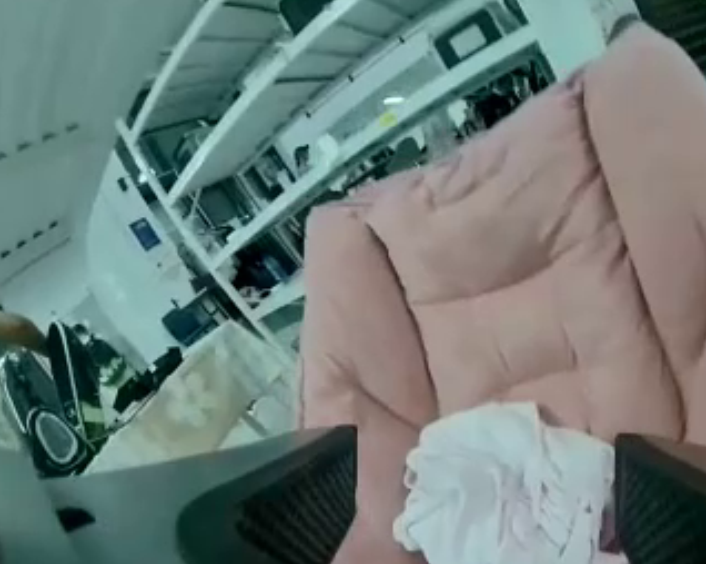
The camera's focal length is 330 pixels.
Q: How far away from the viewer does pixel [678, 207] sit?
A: 0.206 m
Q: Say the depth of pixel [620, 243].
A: 0.301 m
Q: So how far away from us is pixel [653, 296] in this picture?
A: 0.257 m
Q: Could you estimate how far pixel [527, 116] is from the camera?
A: 0.367 m
